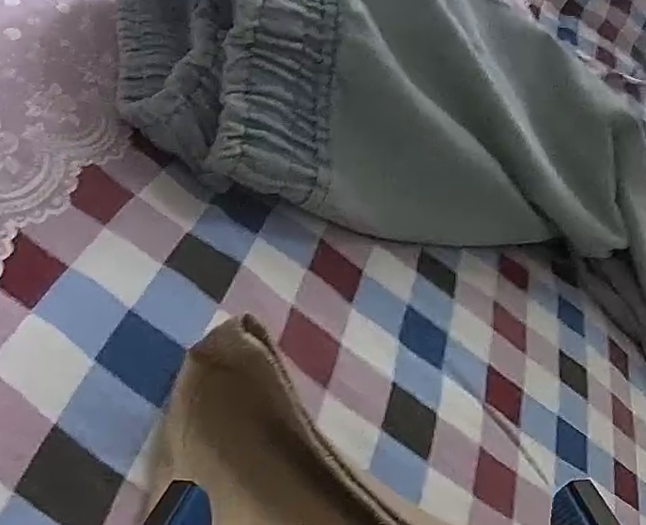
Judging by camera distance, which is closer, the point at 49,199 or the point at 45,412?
the point at 45,412

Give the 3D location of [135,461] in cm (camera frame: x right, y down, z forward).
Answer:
(-5.2, 5.3, 14.5)

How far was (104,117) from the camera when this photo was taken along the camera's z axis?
23.2cm

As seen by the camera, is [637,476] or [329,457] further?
[637,476]

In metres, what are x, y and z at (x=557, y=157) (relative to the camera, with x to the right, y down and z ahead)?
(0.143, -0.068, 0.334)

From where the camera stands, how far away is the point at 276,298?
0.719ft

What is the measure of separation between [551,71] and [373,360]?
23.3 centimetres

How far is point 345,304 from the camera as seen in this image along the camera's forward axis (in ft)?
0.787

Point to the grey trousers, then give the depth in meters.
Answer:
(433, 110), 0.268 meters

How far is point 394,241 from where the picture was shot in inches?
11.31

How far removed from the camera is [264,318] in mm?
207

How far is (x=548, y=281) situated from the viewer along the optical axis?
1.132ft

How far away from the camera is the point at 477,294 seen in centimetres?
29.6

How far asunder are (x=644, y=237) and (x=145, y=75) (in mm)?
325

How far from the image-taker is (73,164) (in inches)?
8.03

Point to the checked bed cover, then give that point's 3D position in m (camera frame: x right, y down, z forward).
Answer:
(442, 346), at (0.054, 0.038, 0.258)

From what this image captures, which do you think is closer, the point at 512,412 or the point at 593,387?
the point at 512,412

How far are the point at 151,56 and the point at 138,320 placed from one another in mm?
141

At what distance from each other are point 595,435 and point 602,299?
4.85 inches
